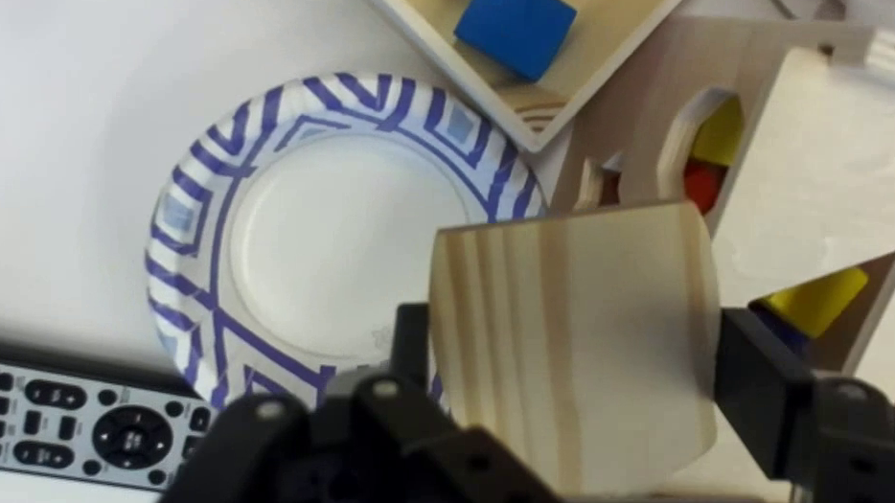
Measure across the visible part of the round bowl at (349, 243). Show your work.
Actual size: about 13.6 cm
Edges: (174, 359), (452, 98)
Apparent size = sqrt((452 - 174)^2 + (359 - 98)^2) = 381 px
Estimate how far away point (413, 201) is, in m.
0.281
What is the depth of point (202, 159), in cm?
23.7
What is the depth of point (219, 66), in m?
0.255
